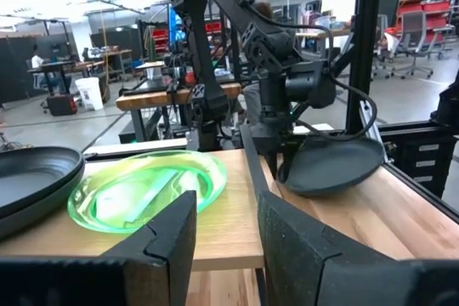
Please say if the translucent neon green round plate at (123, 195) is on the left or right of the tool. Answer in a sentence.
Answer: In the photo, the translucent neon green round plate at (123, 195) is found to the left of the gripper.
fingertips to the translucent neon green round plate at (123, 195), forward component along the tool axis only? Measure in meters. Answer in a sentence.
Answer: In the pointing direction, the distance still to close between the jaws and the translucent neon green round plate at (123, 195) is 0.167m.
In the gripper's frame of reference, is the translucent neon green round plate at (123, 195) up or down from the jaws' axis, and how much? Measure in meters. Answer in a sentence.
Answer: The gripper's vertical error to the translucent neon green round plate at (123, 195), expressed in its own frame, is 0.086m down.
